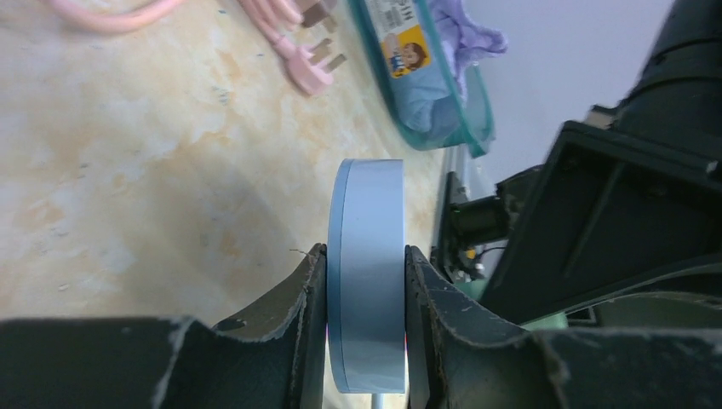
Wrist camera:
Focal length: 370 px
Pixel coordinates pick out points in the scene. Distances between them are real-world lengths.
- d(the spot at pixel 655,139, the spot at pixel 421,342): 0.122 m
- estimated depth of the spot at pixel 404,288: 0.107 m
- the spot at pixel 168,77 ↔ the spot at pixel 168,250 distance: 0.089 m
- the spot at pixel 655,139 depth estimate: 0.135 m
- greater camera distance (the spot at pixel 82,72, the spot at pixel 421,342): the spot at pixel 82,72
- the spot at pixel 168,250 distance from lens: 0.162 m
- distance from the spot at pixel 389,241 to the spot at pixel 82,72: 0.144 m
